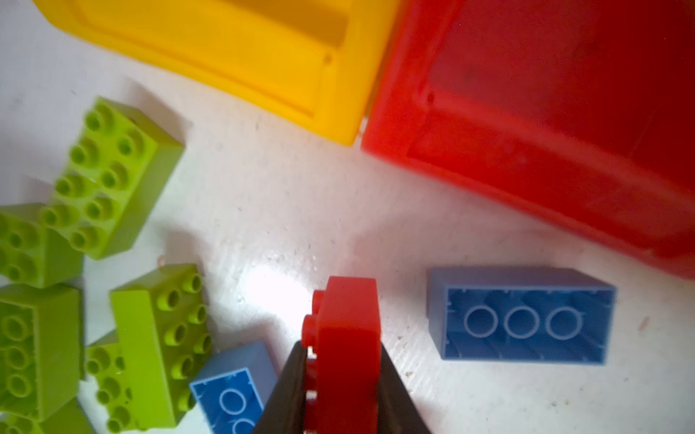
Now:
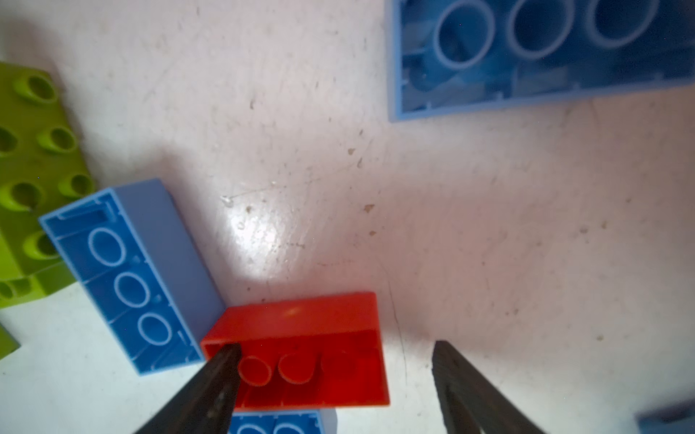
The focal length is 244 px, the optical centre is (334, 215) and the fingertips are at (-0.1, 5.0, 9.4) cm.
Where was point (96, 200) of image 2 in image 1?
[234, 374]
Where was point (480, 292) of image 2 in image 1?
out of view
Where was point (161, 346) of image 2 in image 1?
out of view
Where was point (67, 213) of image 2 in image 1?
[210, 381]
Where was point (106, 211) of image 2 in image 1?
[238, 379]
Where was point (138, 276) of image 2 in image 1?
[250, 419]
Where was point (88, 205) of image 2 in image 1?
[227, 377]
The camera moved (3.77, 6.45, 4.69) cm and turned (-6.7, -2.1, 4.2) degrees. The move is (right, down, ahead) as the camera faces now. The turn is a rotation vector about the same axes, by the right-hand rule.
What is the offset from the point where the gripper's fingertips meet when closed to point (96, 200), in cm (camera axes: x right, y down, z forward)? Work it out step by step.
Match in image 1: (234, 374)
Lens distortion: small
Corrected for the turn = (234, 374) rotated by (6.7, 2.1, -4.2) degrees = (260, 340)
Parallax in x = 260 - 96 = 164 px
Pixels from centre = 260 - 334 = -74 px
Depth = (focal length × move right - pixels from centre × move ahead) / parallax = (244 × 3.77 - (-74) × 4.69) / 164 = (919.88 - (-347.06)) / 164 = 1266.94 / 164 = 7.7 cm
Right of the camera = (x - centre x) × depth / focal length = (96 - 334) × 7.7 / 244 = -7.5 cm
Down from the camera = (y - centre y) × depth / focal length = (200 - 215) × 7.7 / 244 = -0.5 cm
Offset = (right, down, depth) - fingertips = (-7.5, -0.5, 7.7) - (-0.1, 5.0, 9.4) = (-7.4, -5.5, -1.7) cm
Is that point where the fingertips would close? no
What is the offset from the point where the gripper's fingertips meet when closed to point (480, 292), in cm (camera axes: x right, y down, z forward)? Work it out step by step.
Match in image 1: out of view, so can't triangulate
Depth by eye ≈ 9.6 cm
Right of the camera ≈ 5.8 cm
Down from the camera ≈ 2.8 cm
Offset = (right, down, depth) - fingertips = (5.8, 2.8, 9.6) - (-0.1, 5.0, 9.4) = (5.9, -2.2, 0.2) cm
Is that point where the fingertips would close? no
